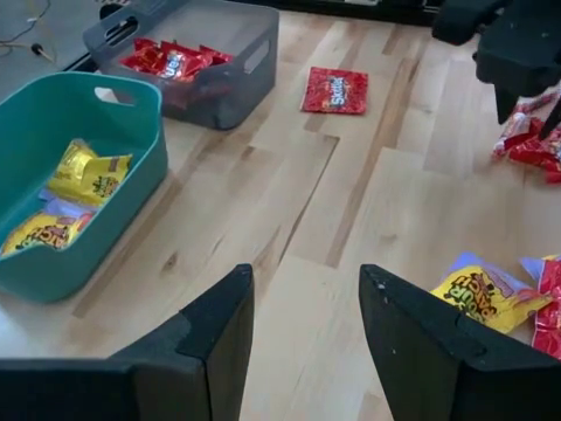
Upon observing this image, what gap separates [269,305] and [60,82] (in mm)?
293

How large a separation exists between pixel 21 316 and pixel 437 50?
1.793 ft

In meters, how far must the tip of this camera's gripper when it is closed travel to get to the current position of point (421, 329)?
0.044

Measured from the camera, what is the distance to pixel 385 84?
0.459 meters

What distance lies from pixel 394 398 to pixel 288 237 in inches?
9.35

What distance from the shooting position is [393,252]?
12.01 inches

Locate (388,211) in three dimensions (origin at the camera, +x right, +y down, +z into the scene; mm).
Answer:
(94, 1, 333)

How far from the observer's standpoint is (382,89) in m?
0.452

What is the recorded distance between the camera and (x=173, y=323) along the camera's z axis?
7.0 cm

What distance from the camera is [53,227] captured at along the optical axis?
0.317 m

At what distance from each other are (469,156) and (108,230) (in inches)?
13.30

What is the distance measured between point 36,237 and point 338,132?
299 millimetres

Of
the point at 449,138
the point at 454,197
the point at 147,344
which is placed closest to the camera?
the point at 147,344

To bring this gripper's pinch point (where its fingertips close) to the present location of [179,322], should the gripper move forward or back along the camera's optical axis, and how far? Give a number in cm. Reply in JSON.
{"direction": "back", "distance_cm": 3.9}

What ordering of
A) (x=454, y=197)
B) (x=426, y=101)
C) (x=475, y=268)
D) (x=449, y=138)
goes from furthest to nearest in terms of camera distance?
(x=426, y=101) > (x=449, y=138) > (x=454, y=197) > (x=475, y=268)

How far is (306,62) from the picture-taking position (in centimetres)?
50.2

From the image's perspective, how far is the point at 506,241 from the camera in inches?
12.03

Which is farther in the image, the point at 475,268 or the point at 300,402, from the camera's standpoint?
the point at 475,268

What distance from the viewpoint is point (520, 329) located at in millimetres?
257

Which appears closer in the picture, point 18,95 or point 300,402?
point 300,402

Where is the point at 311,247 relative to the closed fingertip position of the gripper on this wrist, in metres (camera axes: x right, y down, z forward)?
(0.017, 0.010, 0.202)

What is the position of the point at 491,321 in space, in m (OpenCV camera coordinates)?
(0.141, 0.074, 0.254)

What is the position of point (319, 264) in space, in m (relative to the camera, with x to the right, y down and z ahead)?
(0.031, 0.043, 0.300)

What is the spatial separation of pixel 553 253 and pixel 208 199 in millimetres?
288

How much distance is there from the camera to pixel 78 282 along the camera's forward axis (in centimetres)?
28.8

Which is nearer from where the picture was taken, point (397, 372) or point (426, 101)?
point (397, 372)

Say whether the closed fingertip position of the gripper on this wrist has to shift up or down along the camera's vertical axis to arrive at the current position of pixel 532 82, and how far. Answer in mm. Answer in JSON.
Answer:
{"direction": "up", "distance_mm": 99}
